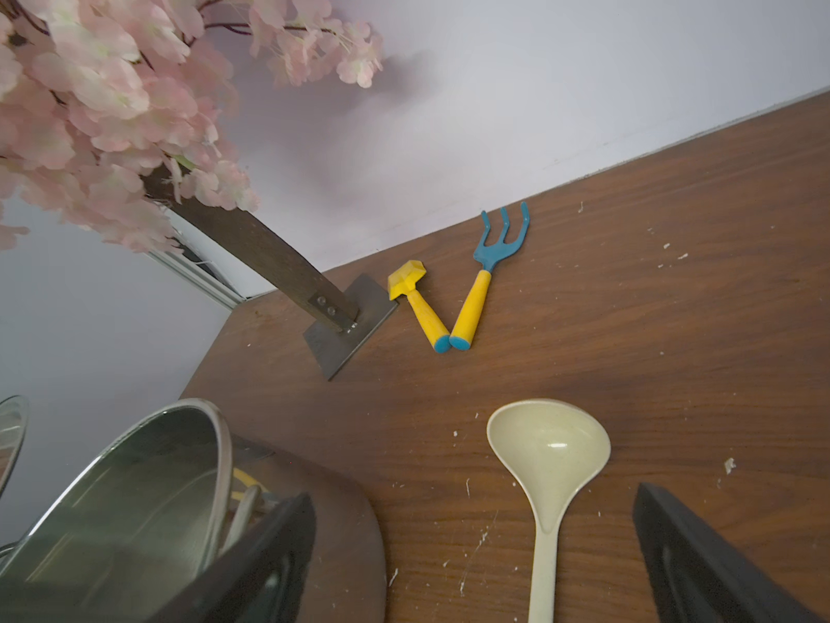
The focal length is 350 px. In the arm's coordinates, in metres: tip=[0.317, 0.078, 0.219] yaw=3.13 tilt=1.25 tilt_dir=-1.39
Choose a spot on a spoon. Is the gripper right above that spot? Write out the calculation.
Spoon: pixel (548, 442)
Where the gripper would land: (616, 595)
Error right in the image ≈ -0.022 m
Error up in the image ≈ 0.093 m
Image right, in the arm's axes = (cos(yaw), sin(yaw)) = (cos(3.13), sin(3.13)) = (-1.000, 0.012)
Image up, in the arm's axes = (-sin(yaw), cos(yaw)) = (-0.012, -1.000)
Move = error right × image right + error up × image up = -0.022 × (-1.000, 0.012) + 0.093 × (-0.012, -1.000) = (0.021, -0.093) m
Target = tip + move = (0.317, 0.078) + (0.021, -0.093) = (0.338, -0.015) m
Distance to move = √(0.021² + (-0.093)²) = 0.095 m
Lined up (within 0.02 m)? 0.095 ≥ 0.02, so no
